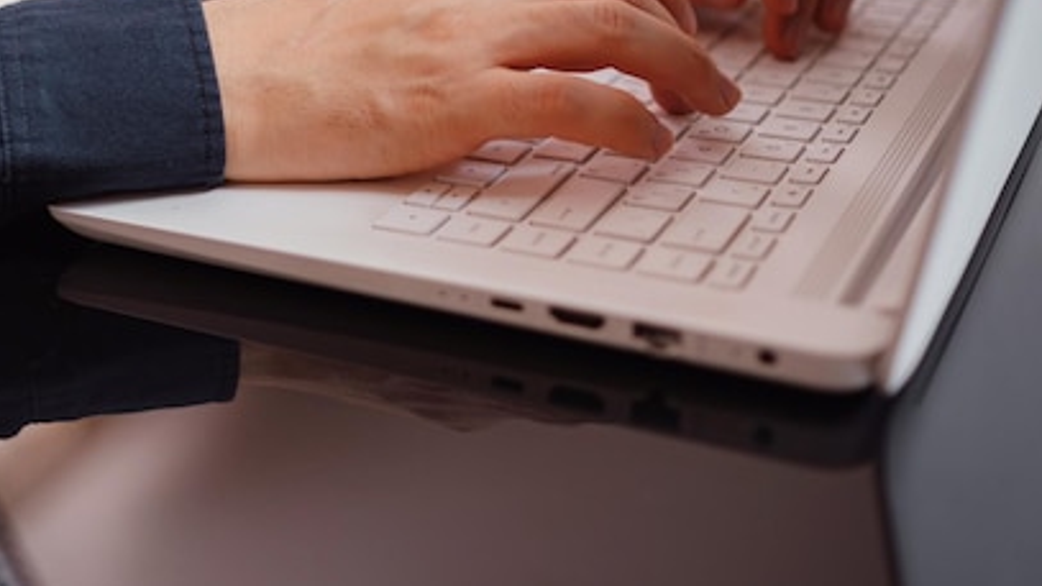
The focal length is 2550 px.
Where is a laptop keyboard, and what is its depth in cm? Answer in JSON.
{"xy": [705, 165], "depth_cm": 83.6}
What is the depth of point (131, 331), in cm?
79.0
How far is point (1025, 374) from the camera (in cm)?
74.9
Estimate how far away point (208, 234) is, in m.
0.810
